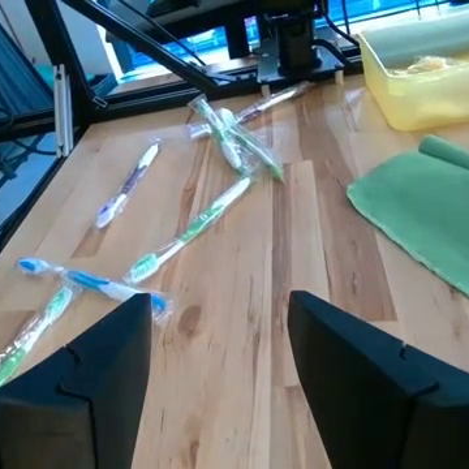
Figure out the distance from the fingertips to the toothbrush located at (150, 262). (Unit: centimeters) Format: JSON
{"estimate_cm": 29.6}
